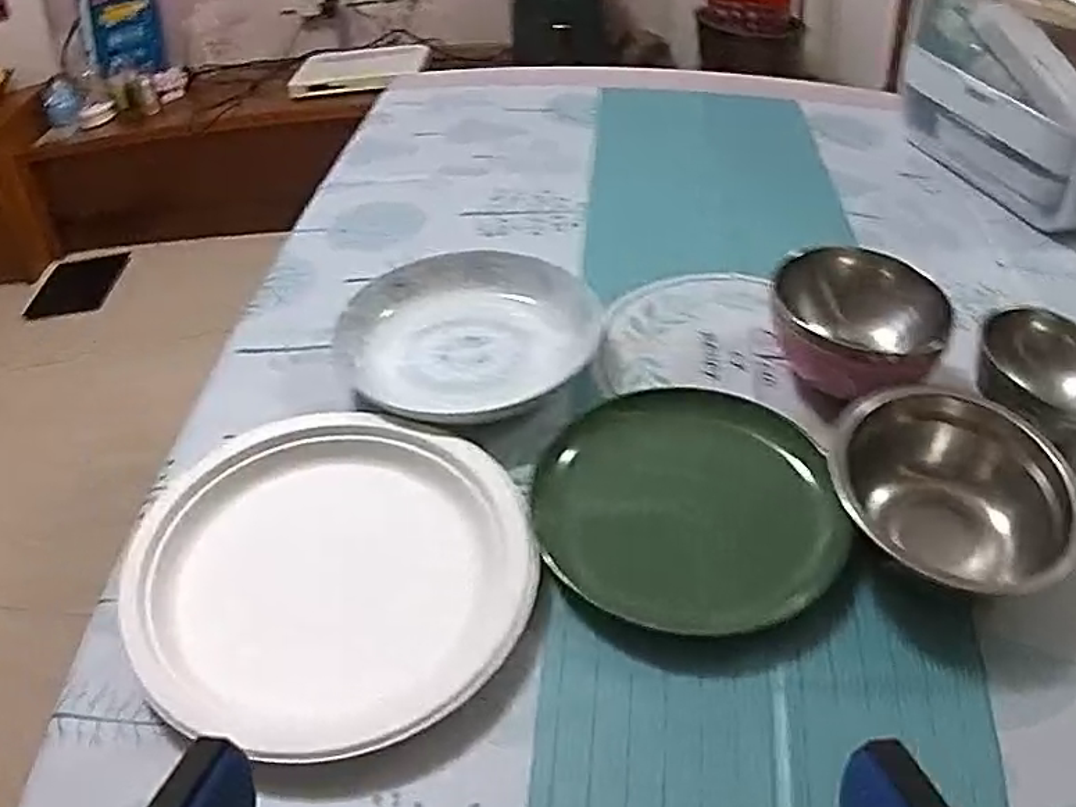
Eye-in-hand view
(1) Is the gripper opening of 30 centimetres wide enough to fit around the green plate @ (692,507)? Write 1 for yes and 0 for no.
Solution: 1
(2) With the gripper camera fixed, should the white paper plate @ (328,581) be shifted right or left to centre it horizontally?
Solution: right
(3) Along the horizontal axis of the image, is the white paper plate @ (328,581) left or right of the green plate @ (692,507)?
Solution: left
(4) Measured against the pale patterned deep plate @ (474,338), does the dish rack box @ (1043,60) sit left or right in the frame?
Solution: right
